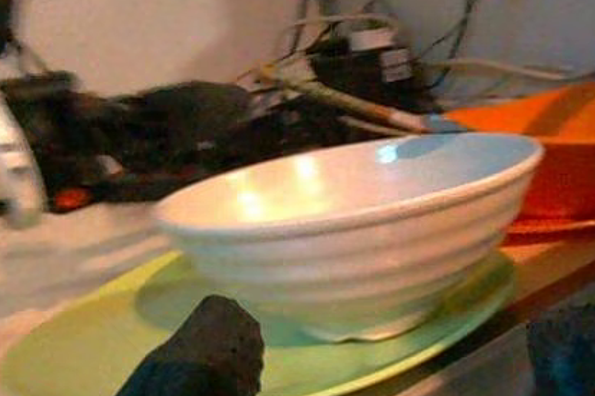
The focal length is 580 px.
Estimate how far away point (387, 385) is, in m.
0.213
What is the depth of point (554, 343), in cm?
9.6
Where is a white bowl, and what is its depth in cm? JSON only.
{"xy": [344, 241], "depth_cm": 17.9}
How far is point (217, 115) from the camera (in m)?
0.282
